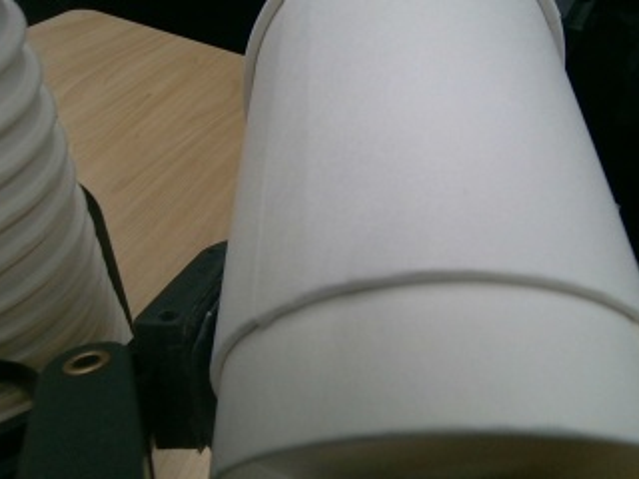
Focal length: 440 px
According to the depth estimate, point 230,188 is 38cm from the camera.
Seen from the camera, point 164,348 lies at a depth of 8cm.
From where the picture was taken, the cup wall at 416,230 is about 6cm away.
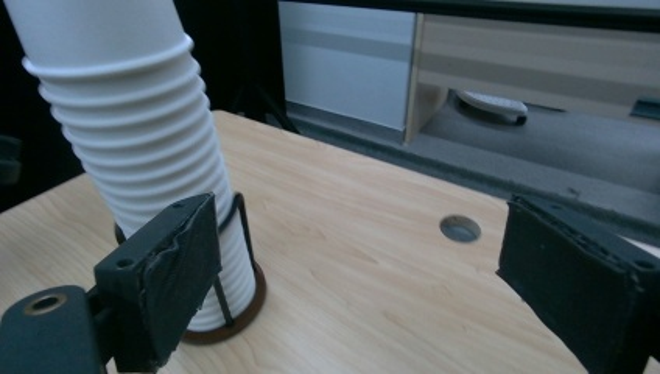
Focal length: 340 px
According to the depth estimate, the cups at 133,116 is 19cm from the camera.
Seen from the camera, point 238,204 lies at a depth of 28cm.
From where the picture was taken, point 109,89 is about 17cm away.
